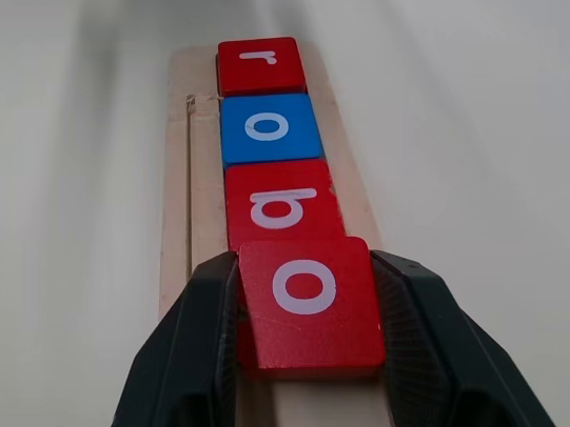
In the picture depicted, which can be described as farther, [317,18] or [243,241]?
[317,18]

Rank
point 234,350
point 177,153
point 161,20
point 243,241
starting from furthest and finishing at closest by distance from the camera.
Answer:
point 161,20 > point 177,153 > point 243,241 > point 234,350

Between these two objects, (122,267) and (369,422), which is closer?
(369,422)

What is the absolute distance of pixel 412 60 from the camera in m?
0.177

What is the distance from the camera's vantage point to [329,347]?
8.5 centimetres

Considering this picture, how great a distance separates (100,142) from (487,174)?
0.135m

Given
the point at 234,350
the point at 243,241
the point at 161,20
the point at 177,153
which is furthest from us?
the point at 161,20

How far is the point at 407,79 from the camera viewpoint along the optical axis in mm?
170

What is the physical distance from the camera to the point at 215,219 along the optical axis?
12.3 centimetres

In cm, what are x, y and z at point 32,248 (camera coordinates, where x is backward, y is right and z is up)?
(-12.2, -7.7, -1.1)

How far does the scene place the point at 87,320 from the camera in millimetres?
109

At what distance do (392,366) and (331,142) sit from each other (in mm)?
79

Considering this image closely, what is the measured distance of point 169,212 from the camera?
12.5 cm

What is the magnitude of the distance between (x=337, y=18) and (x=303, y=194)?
0.370ft

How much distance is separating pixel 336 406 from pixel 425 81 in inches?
5.10

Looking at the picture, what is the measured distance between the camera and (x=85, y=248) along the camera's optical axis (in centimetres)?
12.2

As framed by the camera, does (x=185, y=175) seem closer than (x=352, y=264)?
No

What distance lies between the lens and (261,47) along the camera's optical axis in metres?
0.163

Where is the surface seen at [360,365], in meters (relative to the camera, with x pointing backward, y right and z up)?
(-0.083, 0.015, -0.031)

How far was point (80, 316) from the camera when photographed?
0.110 meters

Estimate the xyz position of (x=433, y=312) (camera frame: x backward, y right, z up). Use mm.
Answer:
(-71, 25, -17)

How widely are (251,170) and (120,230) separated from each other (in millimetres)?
44

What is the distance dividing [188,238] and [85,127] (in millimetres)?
68
